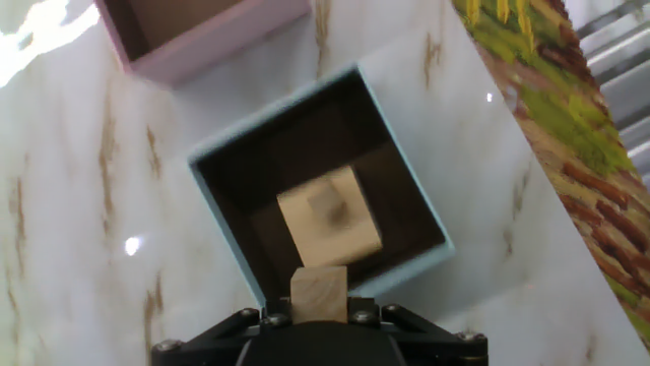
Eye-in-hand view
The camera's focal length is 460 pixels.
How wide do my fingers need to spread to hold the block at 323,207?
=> 5.9 cm
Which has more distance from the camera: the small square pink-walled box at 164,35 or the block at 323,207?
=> the small square pink-walled box
